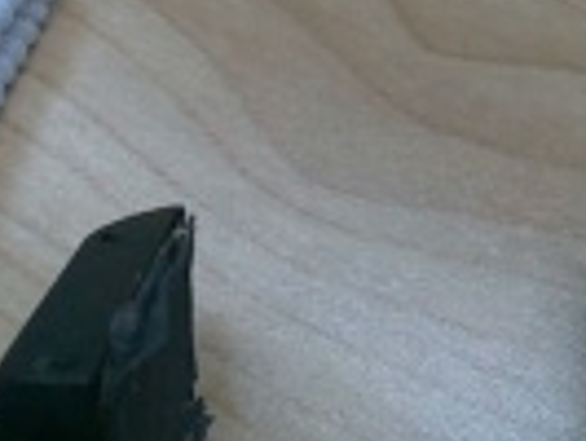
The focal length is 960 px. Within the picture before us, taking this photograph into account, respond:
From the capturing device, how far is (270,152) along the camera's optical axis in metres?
0.124

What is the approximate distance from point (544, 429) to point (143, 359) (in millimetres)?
51

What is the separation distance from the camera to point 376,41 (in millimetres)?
130

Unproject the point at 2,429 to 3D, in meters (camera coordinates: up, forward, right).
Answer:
(-0.014, 0.067, -0.020)

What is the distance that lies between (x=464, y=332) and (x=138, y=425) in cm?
4.9

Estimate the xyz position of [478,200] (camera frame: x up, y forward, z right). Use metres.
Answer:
(0.002, 0.119, 0.023)

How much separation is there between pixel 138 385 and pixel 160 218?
0.021m

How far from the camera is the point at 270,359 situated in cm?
11.3

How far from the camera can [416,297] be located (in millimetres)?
115

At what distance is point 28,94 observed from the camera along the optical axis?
0.430ft

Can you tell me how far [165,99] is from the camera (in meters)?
0.129

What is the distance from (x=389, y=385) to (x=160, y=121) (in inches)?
1.82

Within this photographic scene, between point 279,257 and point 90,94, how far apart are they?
0.035 meters

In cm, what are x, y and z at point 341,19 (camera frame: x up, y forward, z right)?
(2.8, 13.2, 0.7)

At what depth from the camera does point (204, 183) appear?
4.85 inches

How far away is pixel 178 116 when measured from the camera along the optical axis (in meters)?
0.127

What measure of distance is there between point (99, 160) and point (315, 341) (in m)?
0.037

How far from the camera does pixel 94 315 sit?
0.075 m
